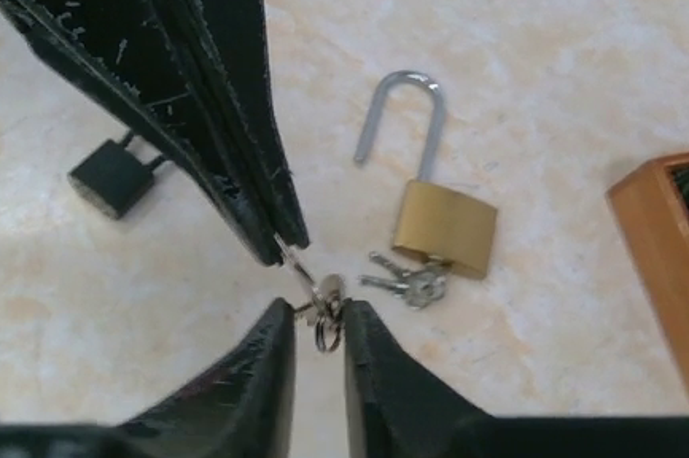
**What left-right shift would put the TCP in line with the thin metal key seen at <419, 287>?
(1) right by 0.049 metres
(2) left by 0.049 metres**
(1)

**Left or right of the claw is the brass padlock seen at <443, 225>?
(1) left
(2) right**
(2)

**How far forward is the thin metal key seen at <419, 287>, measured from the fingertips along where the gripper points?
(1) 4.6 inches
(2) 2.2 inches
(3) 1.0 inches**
(1)

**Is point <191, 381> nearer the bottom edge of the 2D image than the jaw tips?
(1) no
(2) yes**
(2)

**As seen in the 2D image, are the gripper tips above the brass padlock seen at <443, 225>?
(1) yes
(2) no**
(2)

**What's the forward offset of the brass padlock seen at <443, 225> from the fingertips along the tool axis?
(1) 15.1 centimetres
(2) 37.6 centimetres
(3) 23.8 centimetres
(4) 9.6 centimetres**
(1)

